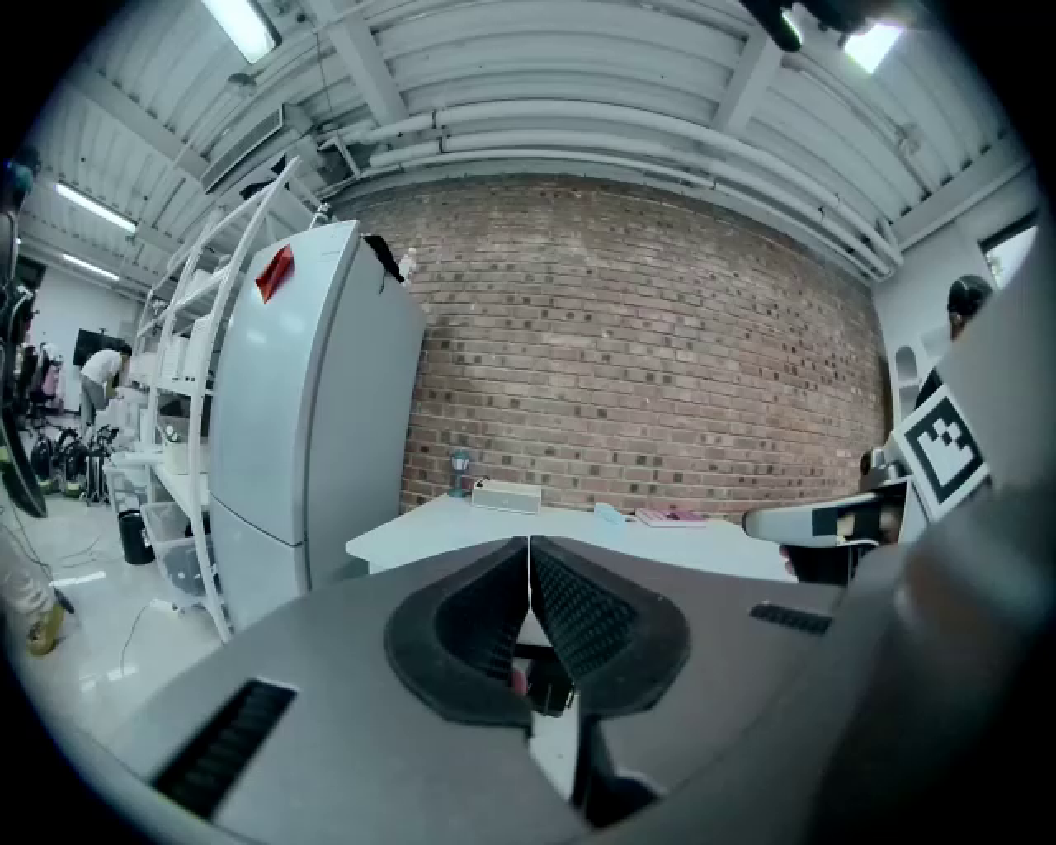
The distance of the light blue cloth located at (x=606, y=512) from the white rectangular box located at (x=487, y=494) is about 44 centimeters.
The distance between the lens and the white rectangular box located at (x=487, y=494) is 86 centimeters.
